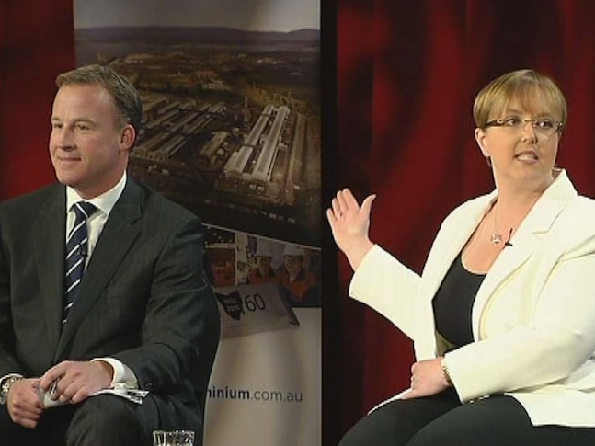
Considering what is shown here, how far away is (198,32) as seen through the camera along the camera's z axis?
9.38m

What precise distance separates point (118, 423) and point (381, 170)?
11.9ft

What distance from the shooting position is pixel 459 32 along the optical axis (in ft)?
29.8

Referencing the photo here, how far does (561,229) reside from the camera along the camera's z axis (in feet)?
18.4

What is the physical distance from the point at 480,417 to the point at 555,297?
348mm

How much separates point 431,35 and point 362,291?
2964 mm

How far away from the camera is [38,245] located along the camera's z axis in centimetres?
652

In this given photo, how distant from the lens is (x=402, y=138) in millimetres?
9234

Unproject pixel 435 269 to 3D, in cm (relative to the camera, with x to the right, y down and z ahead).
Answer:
(32, 11, 607)

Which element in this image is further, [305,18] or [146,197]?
[305,18]

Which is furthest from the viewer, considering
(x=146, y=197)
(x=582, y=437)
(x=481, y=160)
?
(x=481, y=160)

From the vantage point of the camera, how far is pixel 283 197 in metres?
9.23

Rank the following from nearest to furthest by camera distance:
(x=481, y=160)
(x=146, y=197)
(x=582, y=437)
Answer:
(x=582, y=437) → (x=146, y=197) → (x=481, y=160)

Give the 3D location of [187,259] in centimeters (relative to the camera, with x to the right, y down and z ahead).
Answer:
(-27, 9, 641)

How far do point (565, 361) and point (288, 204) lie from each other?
3912mm

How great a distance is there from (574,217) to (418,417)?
0.55 m

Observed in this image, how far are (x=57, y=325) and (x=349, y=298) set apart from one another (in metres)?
3.19

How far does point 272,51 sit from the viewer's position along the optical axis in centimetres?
925

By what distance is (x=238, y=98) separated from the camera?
366 inches

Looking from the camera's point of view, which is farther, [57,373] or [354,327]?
[354,327]

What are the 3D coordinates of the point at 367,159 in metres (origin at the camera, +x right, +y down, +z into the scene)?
(0.25, -0.23, 9.40)

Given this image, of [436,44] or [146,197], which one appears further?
[436,44]

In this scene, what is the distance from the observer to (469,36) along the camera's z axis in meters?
8.93
